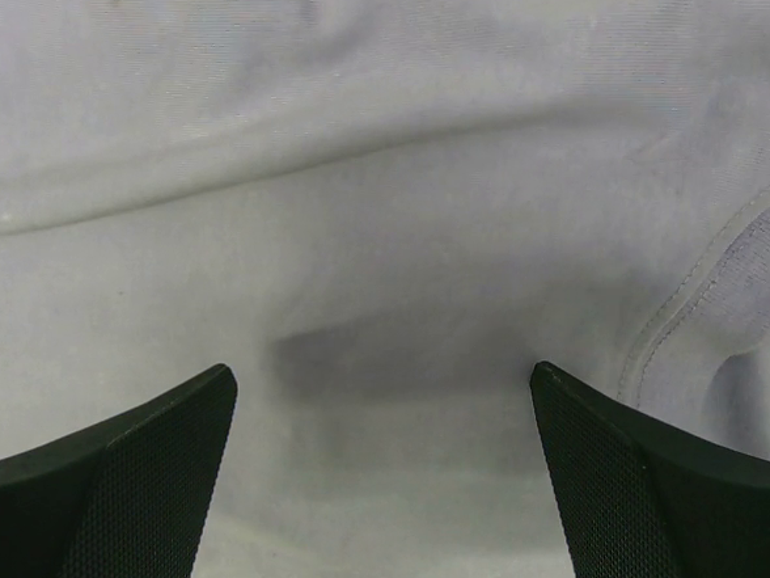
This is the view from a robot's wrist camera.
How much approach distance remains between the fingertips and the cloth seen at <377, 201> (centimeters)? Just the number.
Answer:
3.9
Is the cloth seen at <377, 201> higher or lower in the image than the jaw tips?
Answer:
Higher
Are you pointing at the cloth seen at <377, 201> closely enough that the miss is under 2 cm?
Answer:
No
